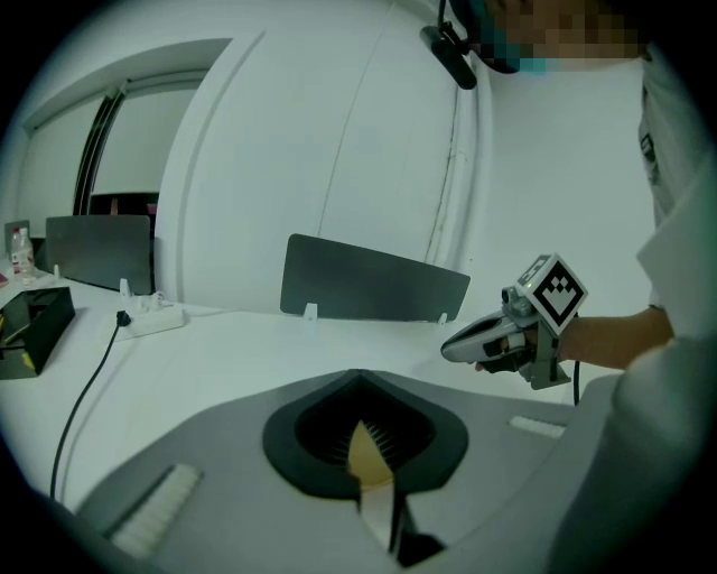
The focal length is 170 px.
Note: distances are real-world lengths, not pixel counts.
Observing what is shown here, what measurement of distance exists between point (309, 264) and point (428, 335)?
494mm

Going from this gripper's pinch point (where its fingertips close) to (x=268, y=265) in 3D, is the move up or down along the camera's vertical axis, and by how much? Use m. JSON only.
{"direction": "up", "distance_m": 0.125}

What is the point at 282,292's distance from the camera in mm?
461

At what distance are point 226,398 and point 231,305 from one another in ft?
1.364

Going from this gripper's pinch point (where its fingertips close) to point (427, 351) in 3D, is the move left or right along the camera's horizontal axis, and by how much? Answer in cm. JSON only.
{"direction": "right", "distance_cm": 20.4}

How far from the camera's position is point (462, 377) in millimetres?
384

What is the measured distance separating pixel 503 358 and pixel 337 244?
0.450 m

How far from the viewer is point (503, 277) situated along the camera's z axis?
0.774 metres

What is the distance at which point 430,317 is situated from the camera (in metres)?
0.722

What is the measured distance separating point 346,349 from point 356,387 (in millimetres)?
340

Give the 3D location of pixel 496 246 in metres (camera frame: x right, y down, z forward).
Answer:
(0.747, -0.219, 0.759)

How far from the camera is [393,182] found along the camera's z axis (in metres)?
0.608

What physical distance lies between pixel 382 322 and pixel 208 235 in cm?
67.8

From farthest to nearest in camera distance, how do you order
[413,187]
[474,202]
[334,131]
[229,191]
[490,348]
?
[474,202] > [413,187] > [334,131] > [229,191] > [490,348]

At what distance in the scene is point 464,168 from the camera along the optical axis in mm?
618

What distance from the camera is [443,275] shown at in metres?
0.664

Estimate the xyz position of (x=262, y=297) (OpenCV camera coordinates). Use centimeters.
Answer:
(-34.1, 4.0, 55.0)

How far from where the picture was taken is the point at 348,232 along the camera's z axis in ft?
1.982

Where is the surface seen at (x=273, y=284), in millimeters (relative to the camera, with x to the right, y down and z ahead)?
(-297, -7, 553)

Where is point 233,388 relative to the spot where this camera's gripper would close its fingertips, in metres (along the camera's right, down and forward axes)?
(-0.216, 0.116, 0.107)

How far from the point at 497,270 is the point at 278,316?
3.511 ft

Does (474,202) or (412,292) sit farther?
(474,202)

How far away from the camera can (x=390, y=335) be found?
21.31 inches

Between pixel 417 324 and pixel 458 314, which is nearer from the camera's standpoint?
pixel 417 324

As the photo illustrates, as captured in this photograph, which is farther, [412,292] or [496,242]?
[496,242]

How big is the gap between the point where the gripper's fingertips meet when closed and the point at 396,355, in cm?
36.5

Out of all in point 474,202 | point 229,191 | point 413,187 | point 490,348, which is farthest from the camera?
point 474,202
